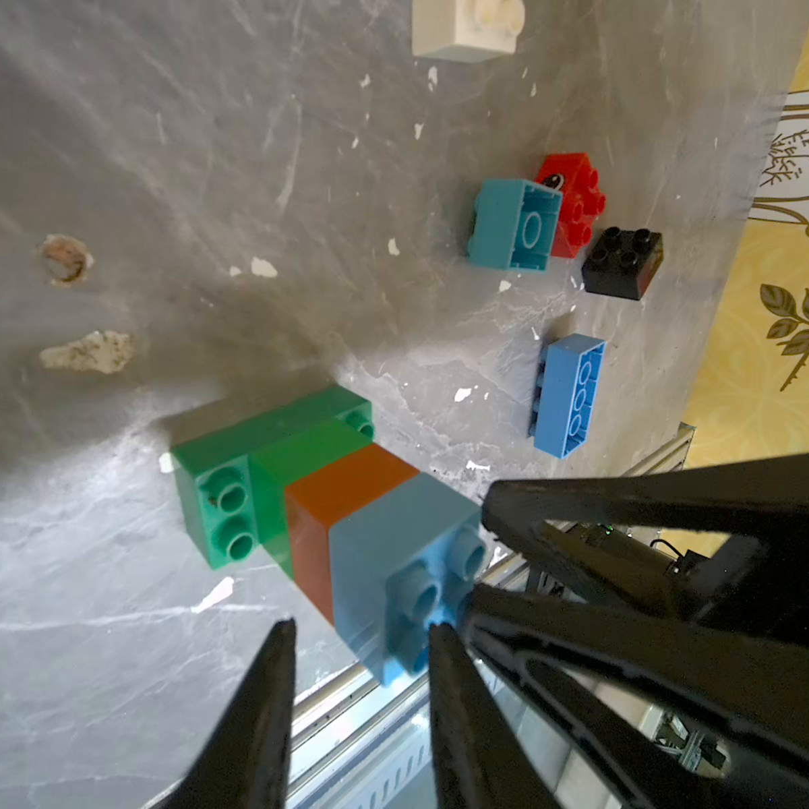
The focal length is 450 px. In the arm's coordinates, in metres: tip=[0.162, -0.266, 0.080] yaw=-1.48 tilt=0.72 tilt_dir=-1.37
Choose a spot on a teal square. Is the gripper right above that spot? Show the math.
Teal square: pixel (514, 223)
Spot straight below the gripper: (238, 522)
Offset right in the picture ≈ 0.122 m
Offset up in the picture ≈ 0.071 m
Picture right, in the arm's axes = (cos(yaw), sin(yaw)) = (cos(-1.48), sin(-1.48)) = (0.091, -0.996)
Picture up, in the arm's axes = (-sin(yaw), cos(yaw)) = (0.996, 0.091)
Move = offset right × picture right + offset up × picture up = 0.122 × (0.091, -0.996) + 0.071 × (0.996, 0.091) = (0.082, -0.115) m
New position = tip + move = (0.162, -0.266) + (0.082, -0.115) = (0.244, -0.381) m
Distance to move = √(0.082² + (-0.115)²) = 0.141 m
Lined up (within 0.02 m)? 0.141 ≥ 0.02, so no
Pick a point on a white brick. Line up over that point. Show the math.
White brick: pixel (466, 27)
Spot straight below the gripper: (238, 522)
Offset right in the picture ≈ 0.090 m
Offset up in the picture ≈ 0.125 m
Picture right, in the arm's axes = (cos(yaw), sin(yaw)) = (cos(-1.48), sin(-1.48)) = (0.091, -0.996)
Picture up, in the arm's axes = (-sin(yaw), cos(yaw)) = (0.996, 0.091)
Move = offset right × picture right + offset up × picture up = 0.090 × (0.091, -0.996) + 0.125 × (0.996, 0.091) = (0.133, -0.078) m
New position = tip + move = (0.162, -0.266) + (0.133, -0.078) = (0.295, -0.344) m
Distance to move = √(0.133² + (-0.078)²) = 0.154 m
Lined up before moving (within 0.02 m)? 0.154 ≥ 0.02, so no
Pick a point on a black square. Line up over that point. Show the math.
Black square: pixel (621, 263)
Spot straight below the gripper: (238, 522)
Offset right in the picture ≈ 0.238 m
Offset up in the picture ≈ 0.047 m
Picture right, in the arm's axes = (cos(yaw), sin(yaw)) = (cos(-1.48), sin(-1.48)) = (0.091, -0.996)
Picture up, in the arm's axes = (-sin(yaw), cos(yaw)) = (0.996, 0.091)
Move = offset right × picture right + offset up × picture up = 0.238 × (0.091, -0.996) + 0.047 × (0.996, 0.091) = (0.068, -0.233) m
New position = tip + move = (0.162, -0.266) + (0.068, -0.233) = (0.230, -0.499) m
Distance to move = √(0.068² + (-0.233)²) = 0.243 m
Lined up before moving (within 0.02 m)? 0.243 ≥ 0.02, so no
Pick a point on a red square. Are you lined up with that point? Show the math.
Red square: pixel (577, 199)
Spot straight below the gripper: (238, 522)
Offset right in the picture ≈ 0.177 m
Offset up in the picture ≈ 0.078 m
Picture right, in the arm's axes = (cos(yaw), sin(yaw)) = (cos(-1.48), sin(-1.48)) = (0.091, -0.996)
Picture up, in the arm's axes = (-sin(yaw), cos(yaw)) = (0.996, 0.091)
Move = offset right × picture right + offset up × picture up = 0.177 × (0.091, -0.996) + 0.078 × (0.996, 0.091) = (0.094, -0.169) m
New position = tip + move = (0.162, -0.266) + (0.094, -0.169) = (0.256, -0.435) m
Distance to move = √(0.094² + (-0.169)²) = 0.193 m
Lined up (within 0.02 m)? 0.193 ≥ 0.02, so no
